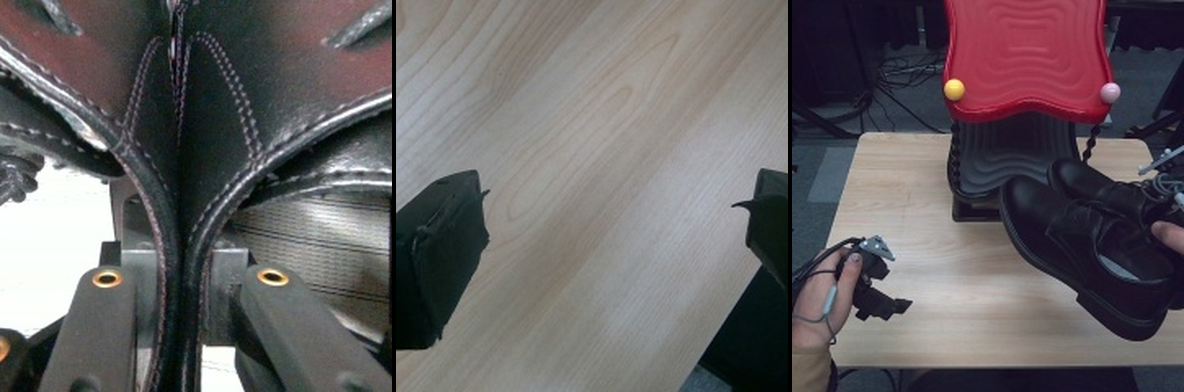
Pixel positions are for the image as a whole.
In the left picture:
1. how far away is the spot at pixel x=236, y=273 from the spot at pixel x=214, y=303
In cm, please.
It comes to 0.8 cm.
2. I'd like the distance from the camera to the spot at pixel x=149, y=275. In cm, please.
Somewhere near 7.7 cm.
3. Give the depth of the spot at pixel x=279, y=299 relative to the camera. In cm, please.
About 6.9 cm from the camera.
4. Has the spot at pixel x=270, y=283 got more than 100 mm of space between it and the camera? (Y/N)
N
